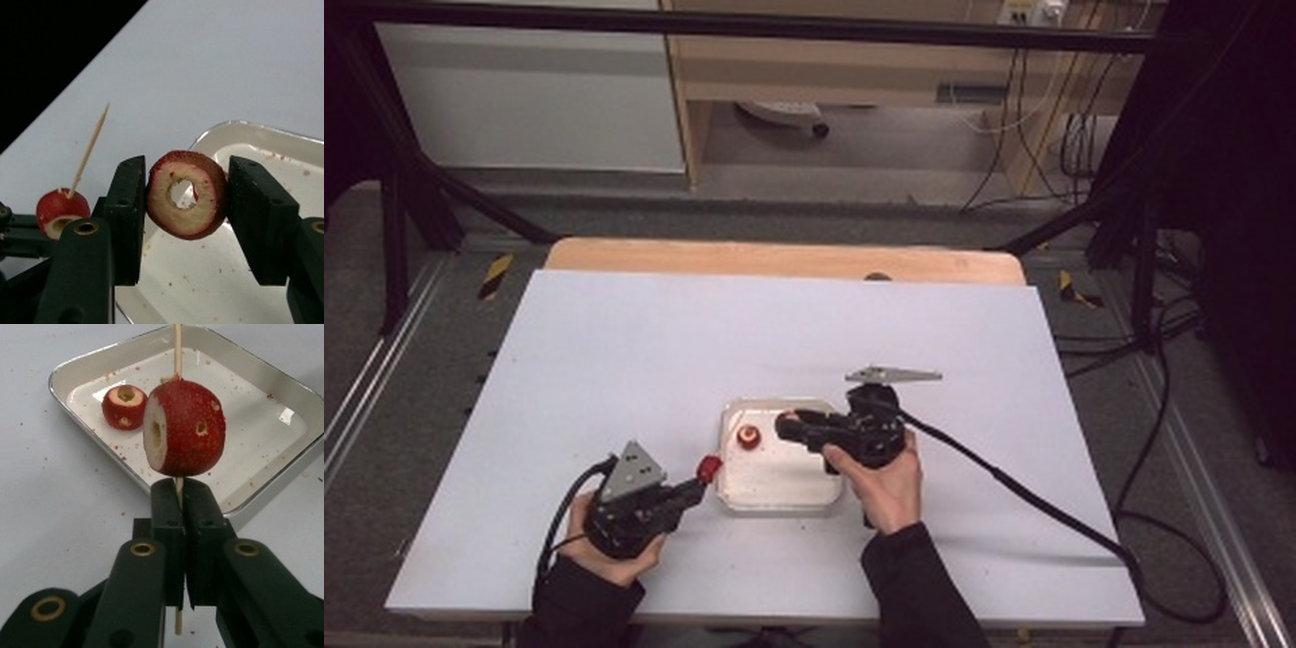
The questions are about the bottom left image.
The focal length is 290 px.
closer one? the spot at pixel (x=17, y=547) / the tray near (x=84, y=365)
The spot at pixel (x=17, y=547) is nearer the lens.

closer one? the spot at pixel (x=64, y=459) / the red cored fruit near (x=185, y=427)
The red cored fruit near (x=185, y=427) is nearer the lens.

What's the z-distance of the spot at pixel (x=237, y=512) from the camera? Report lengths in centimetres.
Somewhere near 14.3 cm.

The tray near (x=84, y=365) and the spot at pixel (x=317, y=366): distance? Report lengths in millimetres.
approx 210 mm

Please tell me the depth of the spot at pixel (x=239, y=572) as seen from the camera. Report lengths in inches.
The depth is 2.4 in.

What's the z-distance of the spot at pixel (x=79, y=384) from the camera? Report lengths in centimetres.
Estimated at 20.6 cm.

